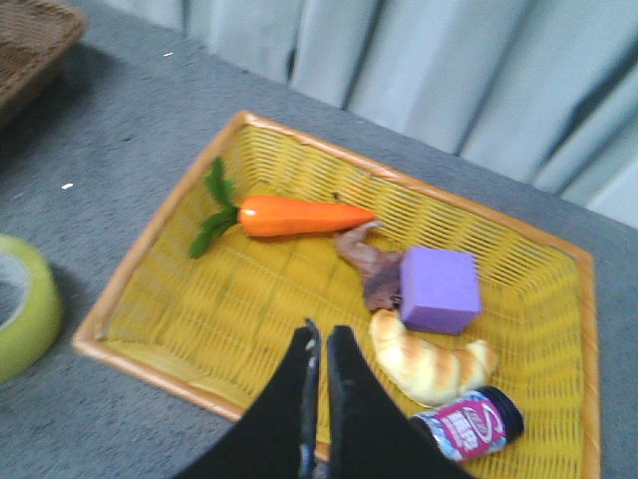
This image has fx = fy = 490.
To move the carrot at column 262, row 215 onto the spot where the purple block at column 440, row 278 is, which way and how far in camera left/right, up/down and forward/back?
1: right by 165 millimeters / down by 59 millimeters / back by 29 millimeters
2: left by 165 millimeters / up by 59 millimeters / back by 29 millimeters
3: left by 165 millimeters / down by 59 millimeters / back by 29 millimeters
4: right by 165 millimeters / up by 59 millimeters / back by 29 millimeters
1
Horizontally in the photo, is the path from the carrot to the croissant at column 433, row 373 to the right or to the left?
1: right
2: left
1
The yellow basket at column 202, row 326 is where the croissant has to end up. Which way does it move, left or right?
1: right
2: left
2
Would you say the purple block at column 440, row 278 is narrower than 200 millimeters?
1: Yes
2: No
1
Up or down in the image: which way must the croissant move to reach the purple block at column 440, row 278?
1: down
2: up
2
